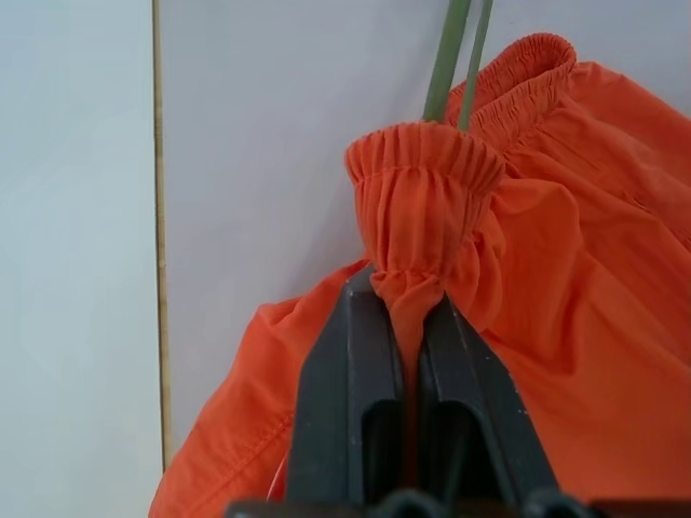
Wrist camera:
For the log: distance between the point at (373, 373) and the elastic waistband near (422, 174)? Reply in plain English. The Euclidean distance from the point at (373, 373) to the elastic waistband near (422, 174) measures 3.3 cm.
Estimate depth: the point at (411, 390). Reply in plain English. From where the picture was taken, the point at (411, 390) is about 6.8 cm away.
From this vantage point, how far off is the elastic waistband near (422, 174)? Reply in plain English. From where the picture was taken, the elastic waistband near (422, 174) is about 7.0 cm away.
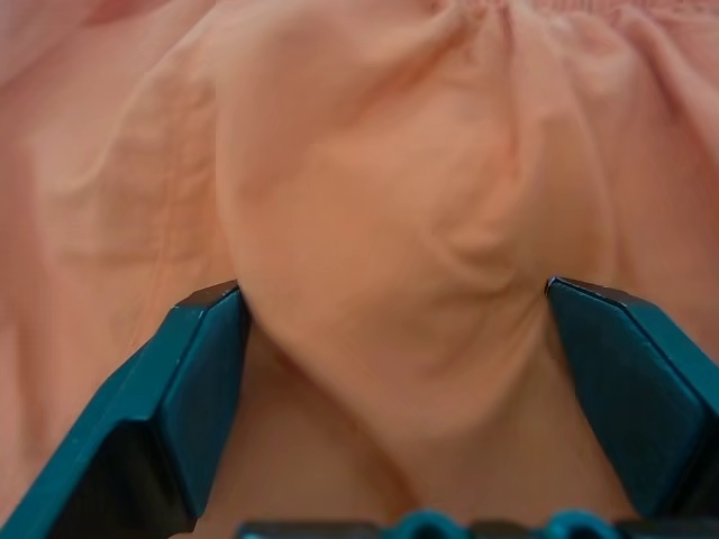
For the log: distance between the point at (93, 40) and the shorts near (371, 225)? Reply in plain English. The Euclidean distance from the point at (93, 40) to the shorts near (371, 225) measures 11.1 cm.
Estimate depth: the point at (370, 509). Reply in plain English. From where the picture was taken, the point at (370, 509) is about 8.1 cm away.
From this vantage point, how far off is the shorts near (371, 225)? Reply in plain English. From where the picture was taken, the shorts near (371, 225) is about 9.3 cm away.
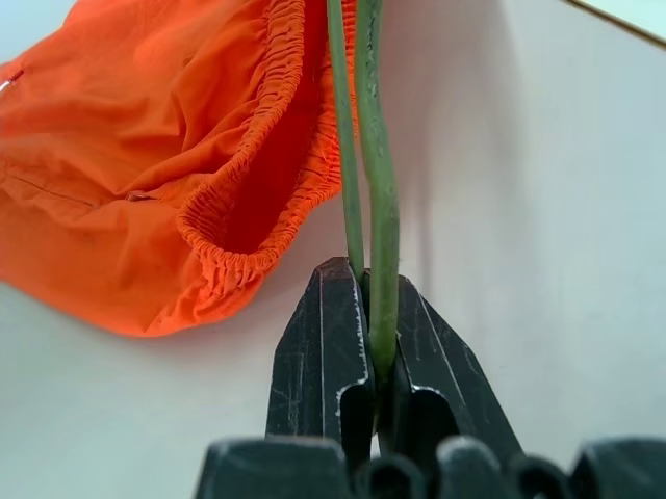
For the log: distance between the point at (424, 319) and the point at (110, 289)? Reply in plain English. The Euclidean distance from the point at (424, 319) to the point at (110, 289) measures 14.1 cm.
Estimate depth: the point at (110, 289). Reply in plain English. From where the picture was taken, the point at (110, 289) is about 16.4 cm away.
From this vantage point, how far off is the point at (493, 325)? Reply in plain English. From where the picture was taken, the point at (493, 325) is about 15.0 cm away.
